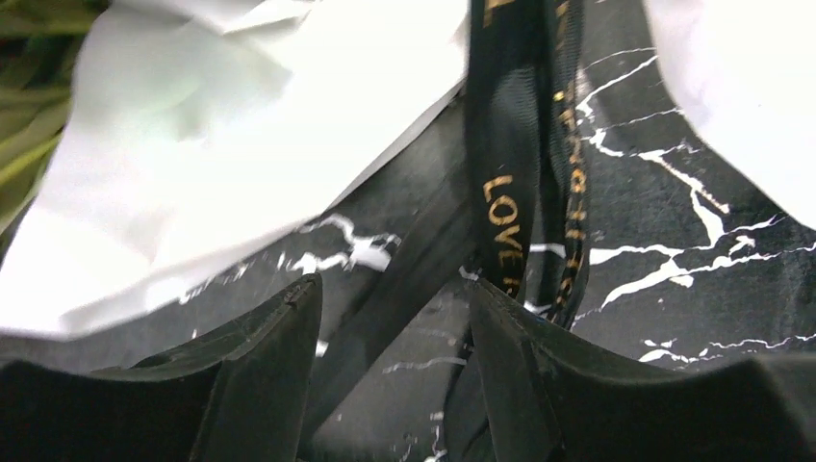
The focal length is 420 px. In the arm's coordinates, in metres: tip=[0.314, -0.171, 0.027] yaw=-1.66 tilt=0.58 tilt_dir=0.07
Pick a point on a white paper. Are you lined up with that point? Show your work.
White paper: at (233, 125)
Where the gripper would land: (397, 272)
Gap right in the picture: about -0.048 m
Gap up in the picture: about 0.055 m
Picture right, in the arm's axes = (cos(yaw), sin(yaw)) = (cos(-1.66), sin(-1.66)) = (-0.089, -0.996)
Picture up, in the arm's axes = (-sin(yaw), cos(yaw)) = (0.996, -0.089)
Move = gap right * picture right + gap up * picture up = -0.048 * (-0.089, -0.996) + 0.055 * (0.996, -0.089) = (0.059, 0.043) m
New position = tip + move = (0.314, -0.171) + (0.059, 0.043) = (0.373, -0.128) m
Distance to move = sqrt(0.059^2 + 0.043^2) = 0.073 m
Lined up (within 0.02 m)? 0.073 >= 0.02, so no
